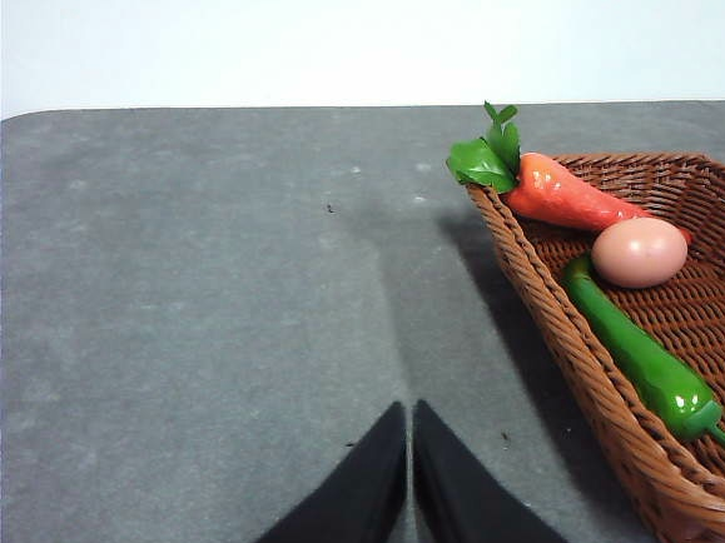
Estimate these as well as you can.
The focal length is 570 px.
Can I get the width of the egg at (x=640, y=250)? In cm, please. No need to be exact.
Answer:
Approx. 6 cm.
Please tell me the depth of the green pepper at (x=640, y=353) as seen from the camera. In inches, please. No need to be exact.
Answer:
Approx. 10 in.
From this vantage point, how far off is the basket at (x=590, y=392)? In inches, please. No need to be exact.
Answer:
Approx. 9 in.
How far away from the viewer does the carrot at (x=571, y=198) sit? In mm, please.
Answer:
Approx. 376 mm.
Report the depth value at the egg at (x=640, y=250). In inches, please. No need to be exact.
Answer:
Approx. 14 in.
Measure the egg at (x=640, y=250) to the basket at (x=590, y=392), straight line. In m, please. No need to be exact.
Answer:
Approx. 0.16 m.
